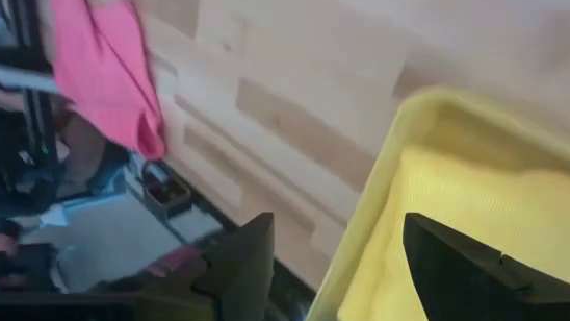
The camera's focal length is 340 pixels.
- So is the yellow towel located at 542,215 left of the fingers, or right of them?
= right
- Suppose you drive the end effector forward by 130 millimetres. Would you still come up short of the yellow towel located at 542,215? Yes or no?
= no
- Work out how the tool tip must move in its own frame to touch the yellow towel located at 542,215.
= 126 millimetres to the right; 38 millimetres down; 76 millimetres forward
